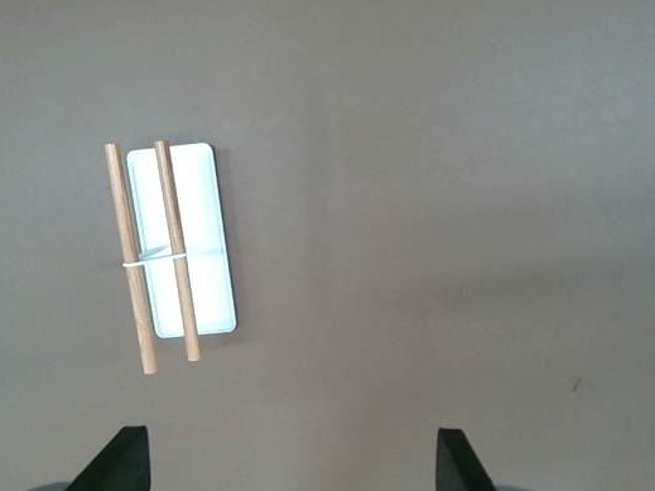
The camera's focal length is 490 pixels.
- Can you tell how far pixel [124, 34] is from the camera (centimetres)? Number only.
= 59.6
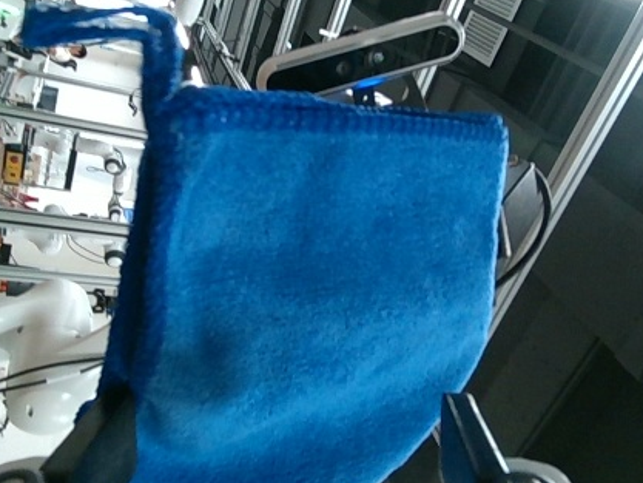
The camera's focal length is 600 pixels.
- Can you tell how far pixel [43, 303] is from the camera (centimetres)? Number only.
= 81.2
